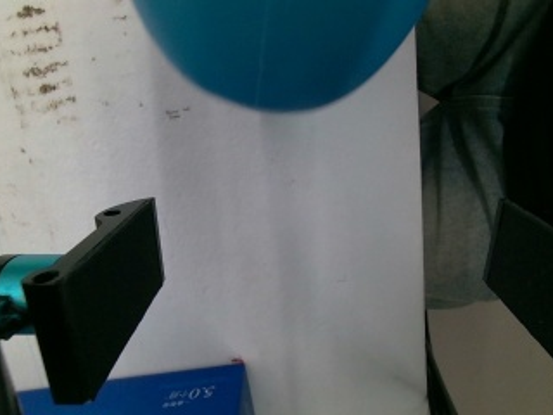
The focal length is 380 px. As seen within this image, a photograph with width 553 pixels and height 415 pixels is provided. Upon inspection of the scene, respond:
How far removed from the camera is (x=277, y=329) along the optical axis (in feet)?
0.943

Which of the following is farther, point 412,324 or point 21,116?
point 412,324

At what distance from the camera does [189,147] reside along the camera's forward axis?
25.7cm

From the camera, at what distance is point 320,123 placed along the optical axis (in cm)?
25.4

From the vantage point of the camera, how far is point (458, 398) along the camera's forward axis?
43.64 inches

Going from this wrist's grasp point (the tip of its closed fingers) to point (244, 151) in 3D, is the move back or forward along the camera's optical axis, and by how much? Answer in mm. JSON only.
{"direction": "forward", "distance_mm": 145}

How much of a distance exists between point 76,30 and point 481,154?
1.202 feet

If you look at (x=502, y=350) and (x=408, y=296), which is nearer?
(x=408, y=296)

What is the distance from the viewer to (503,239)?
0.093 meters

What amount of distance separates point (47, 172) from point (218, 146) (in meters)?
0.118

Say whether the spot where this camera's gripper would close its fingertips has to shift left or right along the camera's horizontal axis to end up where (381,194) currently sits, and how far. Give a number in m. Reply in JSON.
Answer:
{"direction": "right", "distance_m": 0.061}

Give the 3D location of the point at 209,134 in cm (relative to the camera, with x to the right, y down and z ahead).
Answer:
(-4.5, -5.0, 25.5)

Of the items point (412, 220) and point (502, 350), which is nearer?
point (412, 220)

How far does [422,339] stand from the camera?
0.291 meters

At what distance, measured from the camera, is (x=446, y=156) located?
393 mm

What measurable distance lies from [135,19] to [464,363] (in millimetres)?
1209

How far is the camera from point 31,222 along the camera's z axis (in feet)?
0.880

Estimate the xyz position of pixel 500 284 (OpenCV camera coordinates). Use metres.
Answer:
(0.058, 0.020, 0.095)

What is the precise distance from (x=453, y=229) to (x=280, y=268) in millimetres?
211

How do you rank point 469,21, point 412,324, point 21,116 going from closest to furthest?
point 21,116 → point 412,324 → point 469,21

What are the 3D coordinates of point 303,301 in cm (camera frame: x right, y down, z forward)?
(2.0, 7.1, 28.3)

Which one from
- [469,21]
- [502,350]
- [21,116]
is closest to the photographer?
[21,116]

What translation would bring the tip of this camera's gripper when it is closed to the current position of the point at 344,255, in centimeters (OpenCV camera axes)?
(3.7, 2.7, 16.2)

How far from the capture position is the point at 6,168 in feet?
0.853

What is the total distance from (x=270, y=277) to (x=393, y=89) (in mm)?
158

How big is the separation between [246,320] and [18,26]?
0.248 meters

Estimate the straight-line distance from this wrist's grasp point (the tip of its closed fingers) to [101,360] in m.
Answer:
0.066
